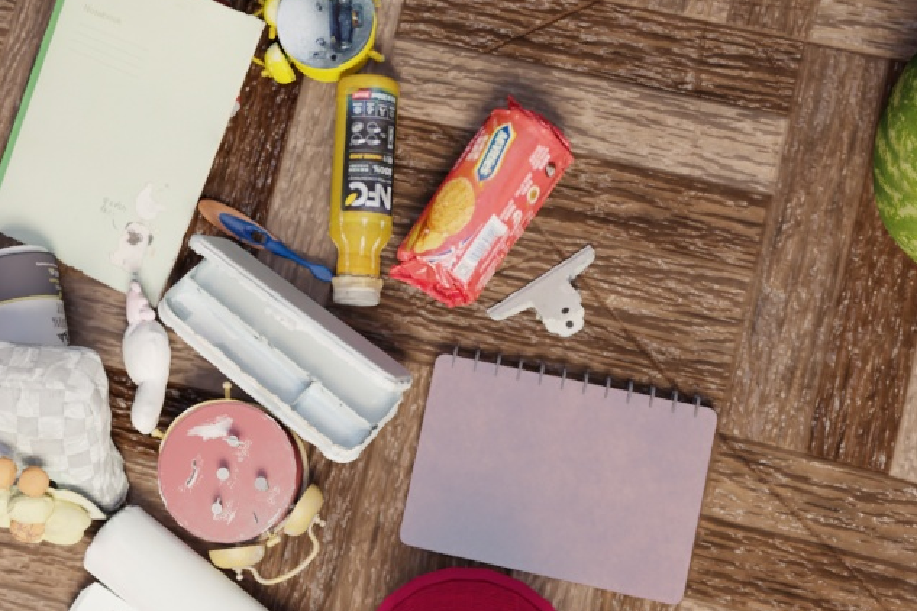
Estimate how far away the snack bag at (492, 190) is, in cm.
107.3
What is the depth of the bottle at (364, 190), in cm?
109.5
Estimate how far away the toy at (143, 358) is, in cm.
109.1
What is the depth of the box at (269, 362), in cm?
105.4
